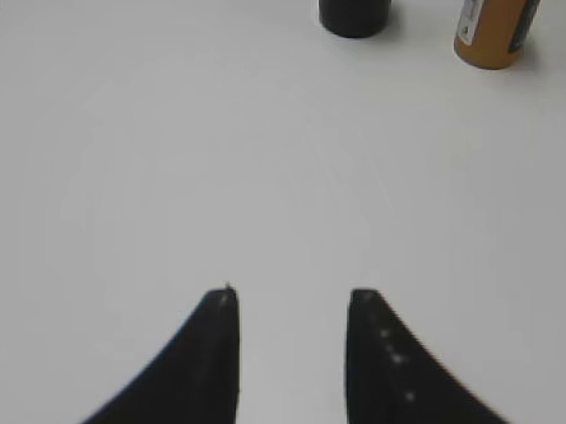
need distance the surface at x=114, y=236 to the surface at x=509, y=254 -> 236 mm
If I'm looking through this camera, how far away is the surface at x=94, y=402? -> 326 mm
What distance is the surface at x=463, y=135 from the camera at? -> 426 mm
the depth at the surface at x=31, y=290? -> 366 mm
Figure out whether the surface at x=114, y=236 or the surface at x=543, y=41 is nearer the camera. -> The surface at x=114, y=236
